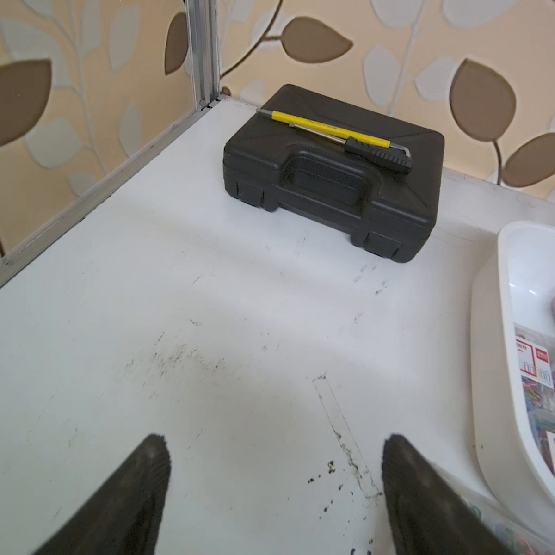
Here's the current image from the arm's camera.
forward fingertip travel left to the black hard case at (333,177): 29.1 centimeters
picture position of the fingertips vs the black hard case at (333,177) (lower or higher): lower
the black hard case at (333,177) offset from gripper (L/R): right: 6.3 centimeters
